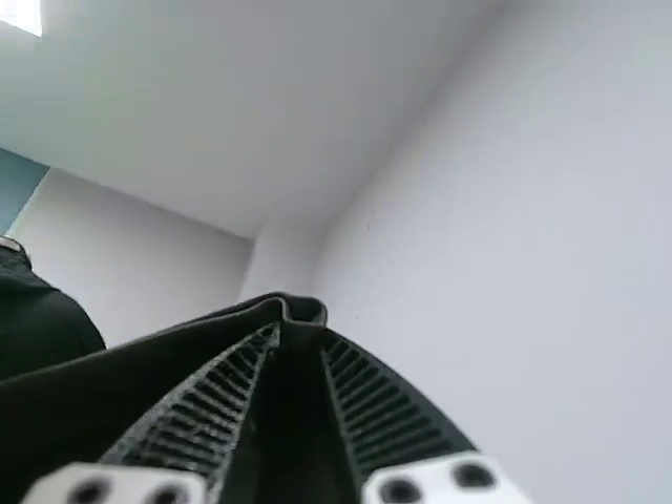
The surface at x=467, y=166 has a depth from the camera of 67 cm.
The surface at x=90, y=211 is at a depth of 126 cm.
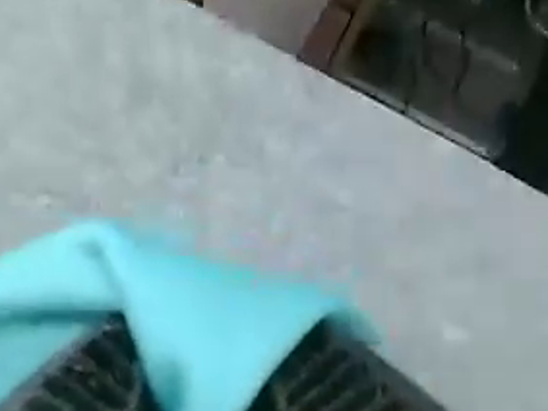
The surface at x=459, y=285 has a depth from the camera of 43 cm.
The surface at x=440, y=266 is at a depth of 43 cm.
